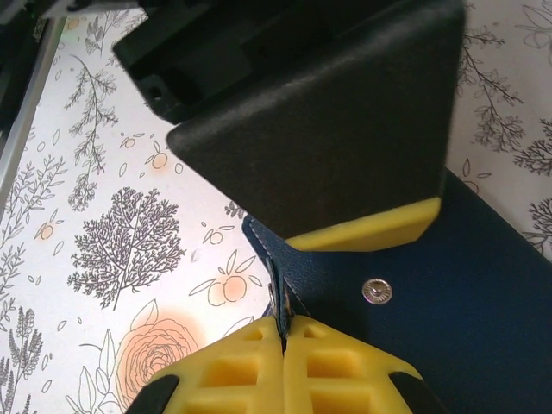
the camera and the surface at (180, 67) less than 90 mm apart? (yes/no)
Yes.
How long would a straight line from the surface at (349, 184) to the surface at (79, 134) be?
193 mm.
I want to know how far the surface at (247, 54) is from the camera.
64 mm.
